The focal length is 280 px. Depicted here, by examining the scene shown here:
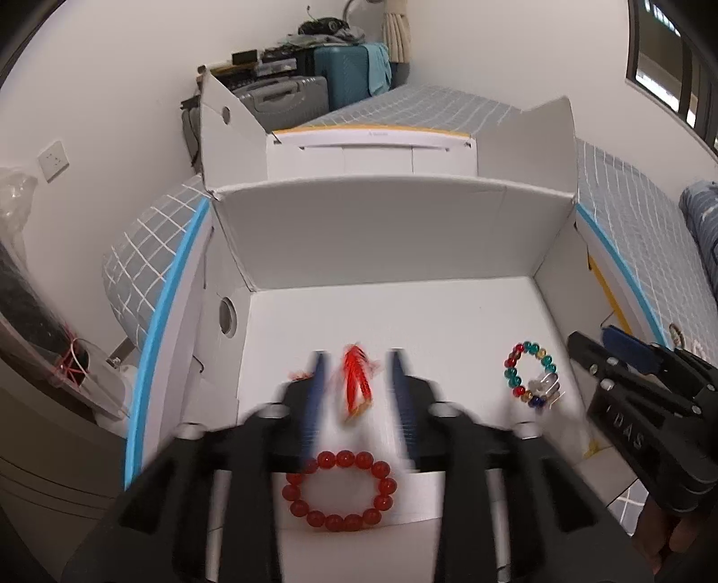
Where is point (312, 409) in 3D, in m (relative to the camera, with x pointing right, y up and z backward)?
(-0.015, -0.038, -0.085)

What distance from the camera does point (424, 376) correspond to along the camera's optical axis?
0.219m

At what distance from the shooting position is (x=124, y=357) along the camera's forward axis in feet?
2.563

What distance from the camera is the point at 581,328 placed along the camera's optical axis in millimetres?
205

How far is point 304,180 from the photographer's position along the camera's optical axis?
0.183 m

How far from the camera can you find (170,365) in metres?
0.115

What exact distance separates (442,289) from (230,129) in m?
0.272

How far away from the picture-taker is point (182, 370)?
0.126m

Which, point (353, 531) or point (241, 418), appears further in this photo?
point (241, 418)

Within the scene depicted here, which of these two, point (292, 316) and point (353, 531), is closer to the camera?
point (353, 531)

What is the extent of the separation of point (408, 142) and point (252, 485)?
17.82 inches

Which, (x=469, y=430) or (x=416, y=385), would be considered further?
(x=416, y=385)

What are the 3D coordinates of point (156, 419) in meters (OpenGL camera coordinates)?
(-0.095, -0.059, -0.095)

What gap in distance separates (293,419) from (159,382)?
0.079 metres

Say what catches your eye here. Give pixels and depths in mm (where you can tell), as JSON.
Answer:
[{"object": "pillow", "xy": [702, 224]}, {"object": "red cord bracelet", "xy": [356, 381]}, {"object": "open white box", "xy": [377, 242], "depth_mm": 236}, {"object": "red bead bracelet", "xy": [339, 491]}]

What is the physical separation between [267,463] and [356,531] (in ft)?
0.493

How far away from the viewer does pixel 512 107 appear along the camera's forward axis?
80.8cm

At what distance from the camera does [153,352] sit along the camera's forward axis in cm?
10.5
